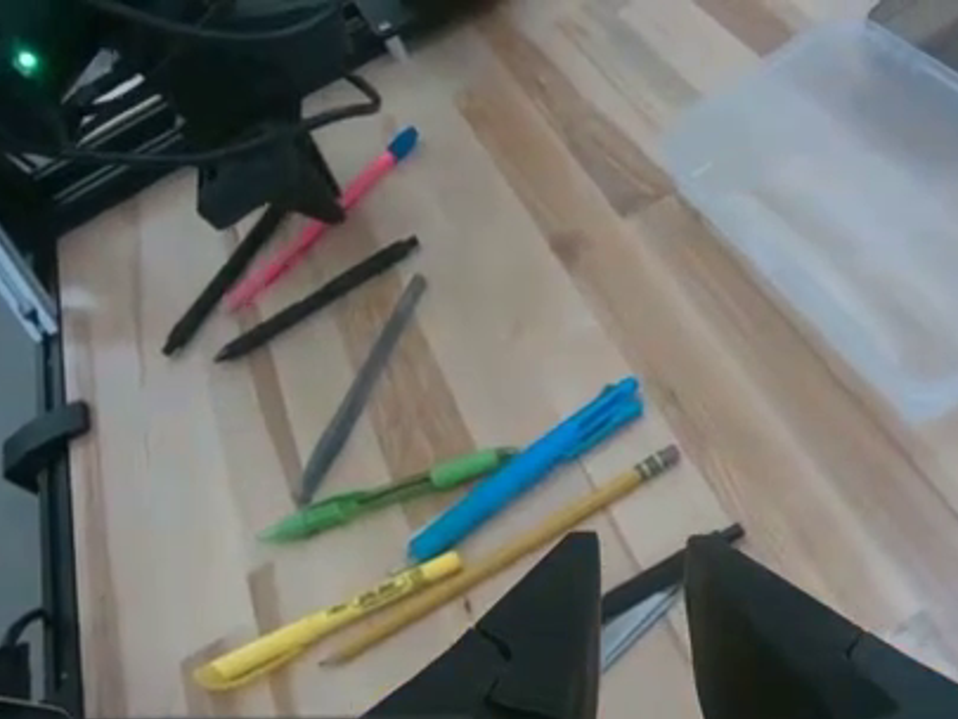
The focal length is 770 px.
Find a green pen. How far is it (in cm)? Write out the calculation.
Pixel: (339, 509)
Edge pixels: (261, 536), (514, 450)
Size in the image = √((514 - 261)² + (536 - 450)²) = 267 px
Actual size ≈ 14.2 cm
Depth = focal length × actual size / size in the image = 770 × 14.2 / 267 = 41.0 cm
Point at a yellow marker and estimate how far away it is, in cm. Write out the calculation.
Pixel: (240, 665)
Edge pixels: (201, 685), (457, 557)
Size in the image = √((457 - 201)² + (685 - 557)²) = 286 px
Actual size ≈ 13.6 cm
Depth = focal length × actual size / size in the image = 770 × 13.6 / 286 = 36.6 cm
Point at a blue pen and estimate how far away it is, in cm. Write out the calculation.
Pixel: (575, 436)
Edge pixels: (410, 552), (638, 391)
Size in the image = √((638 - 410)² + (552 - 391)²) = 279 px
Actual size ≈ 13.2 cm
Depth = focal length × actual size / size in the image = 770 × 13.2 / 279 = 36.4 cm
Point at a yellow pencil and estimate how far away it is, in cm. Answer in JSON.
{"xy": [443, 592], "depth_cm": 35.3}
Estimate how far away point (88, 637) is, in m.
0.401
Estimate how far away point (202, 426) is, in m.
0.454
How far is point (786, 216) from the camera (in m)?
0.407
